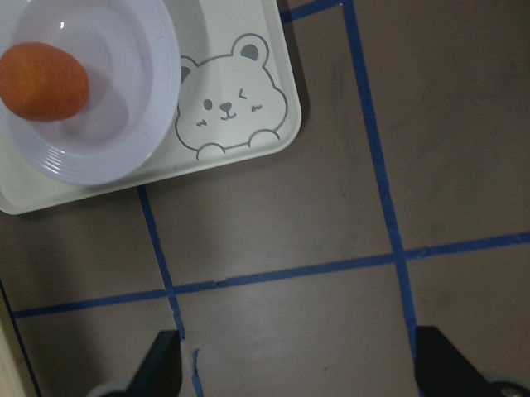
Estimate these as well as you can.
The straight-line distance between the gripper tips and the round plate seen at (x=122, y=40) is 34.2 cm.
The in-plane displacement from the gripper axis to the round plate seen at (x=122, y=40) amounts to 15.6 cm left and 19.3 cm up.
